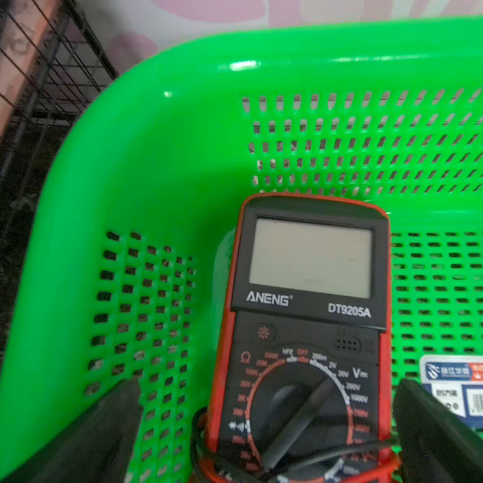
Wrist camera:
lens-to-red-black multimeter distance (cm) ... 12.5
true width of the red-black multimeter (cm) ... 8.1
